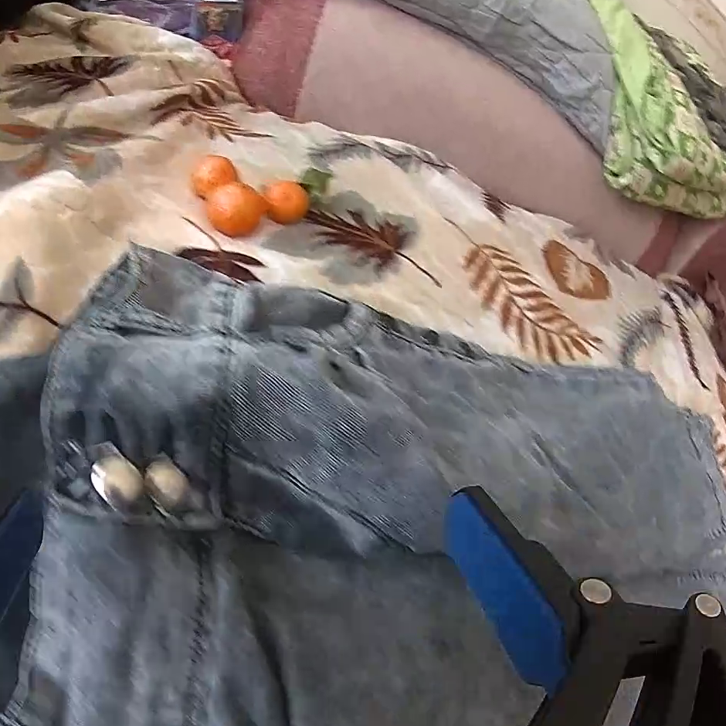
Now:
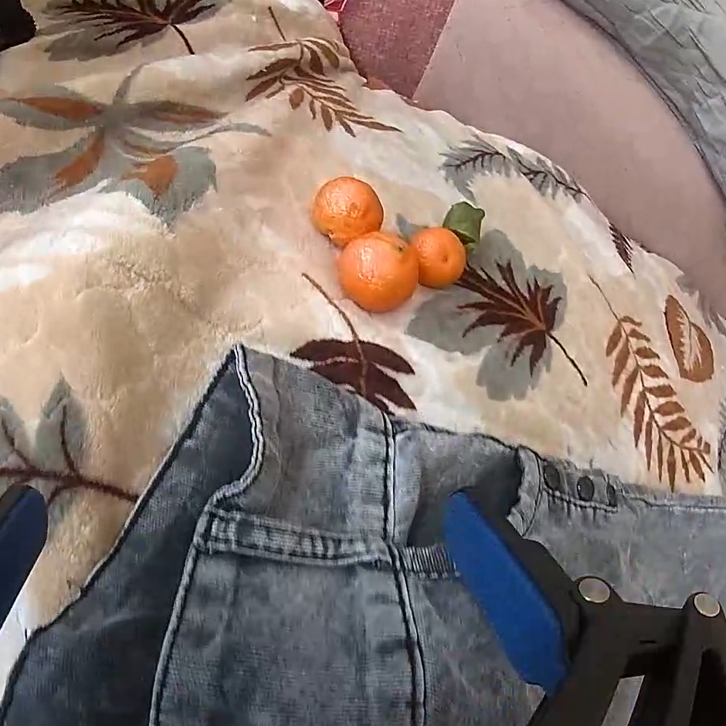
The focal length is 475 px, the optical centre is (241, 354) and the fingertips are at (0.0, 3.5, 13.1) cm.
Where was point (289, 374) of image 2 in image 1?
[165, 258]
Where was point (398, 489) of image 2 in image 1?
[237, 307]
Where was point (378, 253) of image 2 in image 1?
[229, 193]
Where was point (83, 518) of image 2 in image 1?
[27, 330]
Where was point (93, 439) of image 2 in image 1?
[36, 287]
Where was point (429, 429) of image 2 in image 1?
[266, 284]
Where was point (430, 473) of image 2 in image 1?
[265, 303]
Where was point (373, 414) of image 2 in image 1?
[223, 277]
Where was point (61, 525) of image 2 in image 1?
[12, 332]
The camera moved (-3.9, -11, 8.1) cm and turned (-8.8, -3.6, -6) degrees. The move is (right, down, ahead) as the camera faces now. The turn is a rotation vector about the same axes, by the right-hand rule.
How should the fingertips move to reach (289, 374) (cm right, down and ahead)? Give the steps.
In image 1: (165, 258)
Lens distortion: small
With the camera's turn undone = (165, 258) rotated by (8.8, 3.6, 6) degrees = (207, 174)
Parallax in y = 174 - 374 = -200 px
Pixels from centre = 174 - 354 = -180 px
Depth = (focal length × move down - pixels from centre × move ahead) / parallax = (475 × (-11) - (-180) × 8.1) / (-200) = (-5225 - (-1458)) / (-200) = -3767 / (-200) = 18.8 cm
Right of the camera = (x - centre x) × depth / focal length = (289 - 241) × 18.8 / 475 = 1.9 cm
Down from the camera = (y - centre y) × depth / focal length = (374 - 354) × 18.8 / 475 = 0.8 cm
From the fingertips = (right, down, depth) - fingertips = (1.9, 0.8, 18.8) - (0.0, 3.5, 13.1) = (1.9, -2.7, 5.7) cm
Would closing now pinch that exact spot? no
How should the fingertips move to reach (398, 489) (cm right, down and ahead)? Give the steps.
In image 1: (237, 307)
Lens distortion: small
With the camera's turn undone = (237, 307) rotated by (8.8, 3.6, 6) degrees = (276, 233)
Parallax in y = 233 - 489 = -256 px
Pixels from centre = 233 - 354 = -121 px
Depth = (focal length × move down - pixels from centre × move ahead) / parallax = (475 × (-11) - (-121) × 8.1) / (-256) = (-5225 - (-980.1)) / (-256) = -4244.9 / (-256) = 16.6 cm
Right of the camera ≈ 5.9 cm
Down from the camera ≈ 5.0 cm
From the fingertips = (right, down, depth) - fingertips = (5.9, 5.0, 16.6) - (0.0, 3.5, 13.1) = (5.9, 1.5, 3.5) cm
Would closing now pinch that exact spot? no
